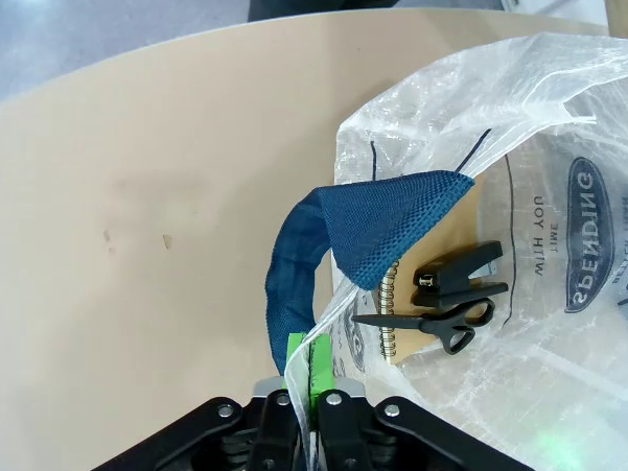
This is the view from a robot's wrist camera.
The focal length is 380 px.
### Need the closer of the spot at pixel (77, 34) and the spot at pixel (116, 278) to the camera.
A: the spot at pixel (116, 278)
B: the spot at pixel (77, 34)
A

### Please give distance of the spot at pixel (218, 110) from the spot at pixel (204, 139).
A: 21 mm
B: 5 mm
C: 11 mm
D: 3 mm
A

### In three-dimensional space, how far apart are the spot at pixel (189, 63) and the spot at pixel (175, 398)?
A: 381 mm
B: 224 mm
B

